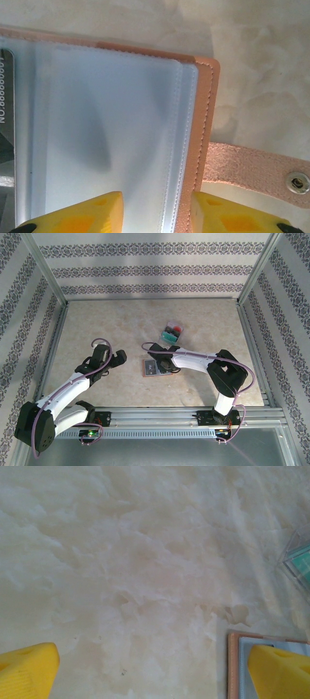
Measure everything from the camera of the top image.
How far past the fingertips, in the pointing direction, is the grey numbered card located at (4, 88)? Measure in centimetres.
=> Still 1.8 cm.
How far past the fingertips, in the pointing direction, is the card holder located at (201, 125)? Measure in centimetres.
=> Still 2.3 cm.
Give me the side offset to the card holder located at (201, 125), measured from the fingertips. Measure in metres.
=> Close to 0.022 m right.
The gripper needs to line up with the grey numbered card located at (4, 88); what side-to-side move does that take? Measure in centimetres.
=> About 6.6 cm left, I think.
